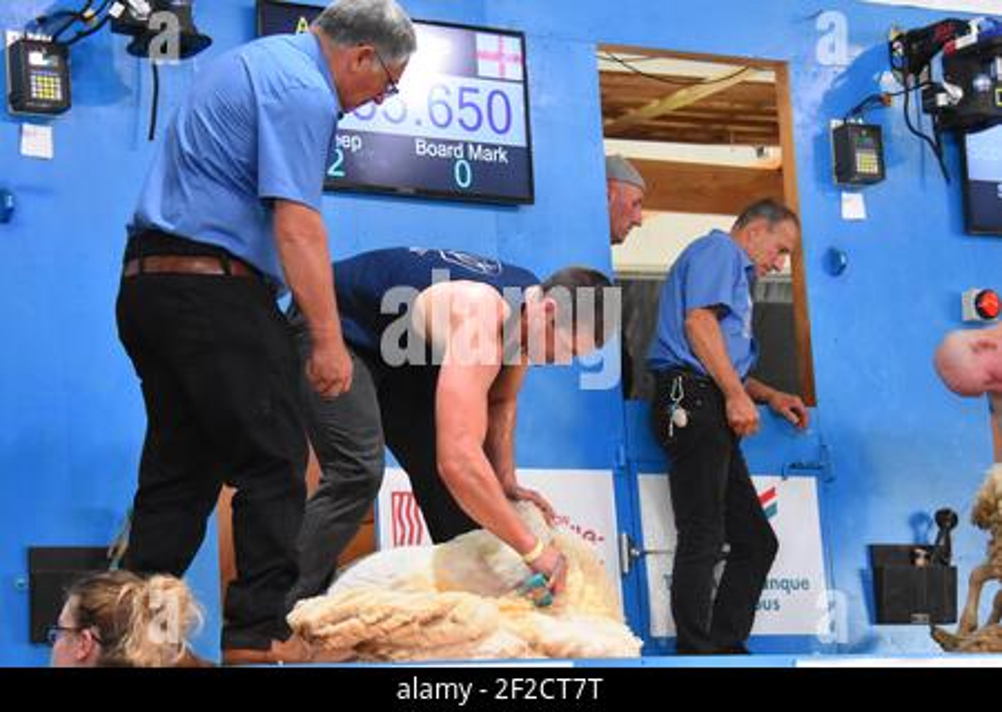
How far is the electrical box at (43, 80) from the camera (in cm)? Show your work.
Endpoints: (38, 37), (38, 115)
True size ≈ 24.5 cm
Size in the image = 115 - 37 = 78 px
Focal length ≈ 1920 px
Depth = focal length * true size / size in the image = 1920 * 24.5 / 78 = 603.1 cm
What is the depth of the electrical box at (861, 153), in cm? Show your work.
Endpoints: (858, 121), (858, 187)
True size ≈ 26.3 cm
Size in the image = 187 - 121 = 66 px
Depth = focal length * true size / size in the image = 1920 * 26.3 / 66 = 765.1 cm
